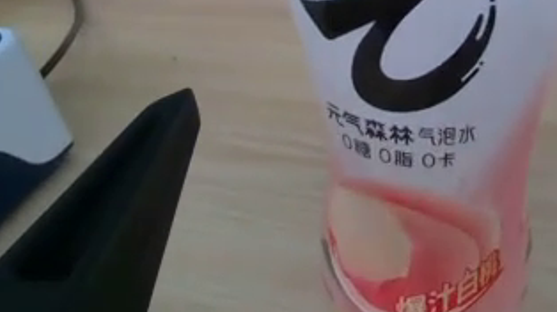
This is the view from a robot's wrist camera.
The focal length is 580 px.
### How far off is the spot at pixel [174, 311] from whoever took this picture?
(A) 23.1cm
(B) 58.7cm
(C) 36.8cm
A

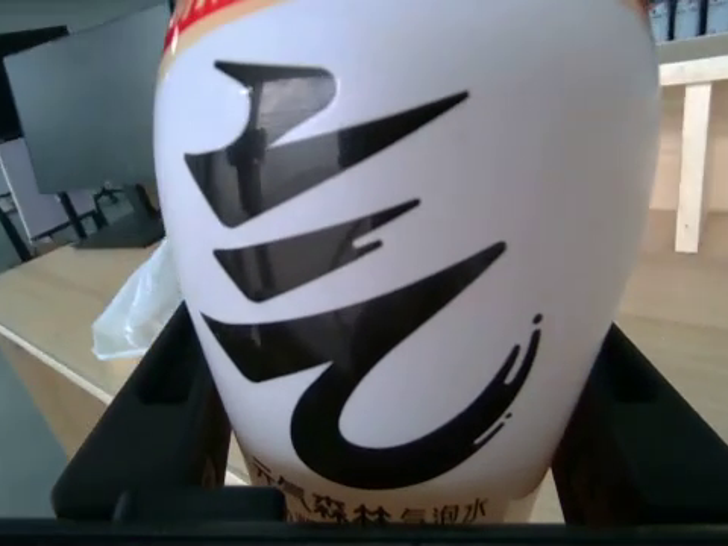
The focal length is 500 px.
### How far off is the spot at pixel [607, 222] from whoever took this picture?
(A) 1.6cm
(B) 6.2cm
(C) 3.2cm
B

